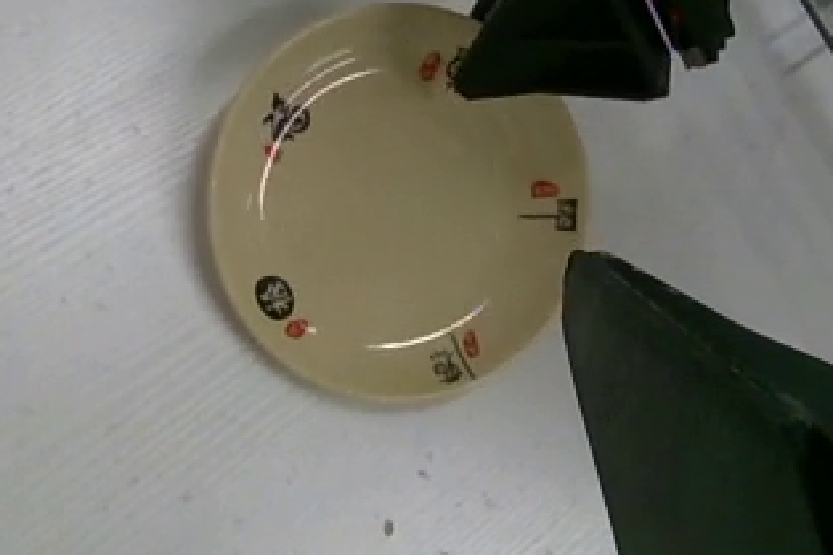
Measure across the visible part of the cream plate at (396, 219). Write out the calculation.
Physical size ~ 15.0 cm
Edges: (259, 71), (530, 342)
Size in pixels = sqrt((530 - 259)**2 + (342 - 71)**2) = 383 px
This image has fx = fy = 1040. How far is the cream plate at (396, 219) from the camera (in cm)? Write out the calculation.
Distance = focal length * physical size / size in pixels = 1040 * 15.0 / 383 = 40.7 cm
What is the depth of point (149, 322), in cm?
37.8
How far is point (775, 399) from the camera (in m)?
0.088
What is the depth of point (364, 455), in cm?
39.2
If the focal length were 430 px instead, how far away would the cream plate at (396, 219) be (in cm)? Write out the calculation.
Distance = focal length * physical size / size in pixels = 430 * 15.0 / 383 = 16.8 cm
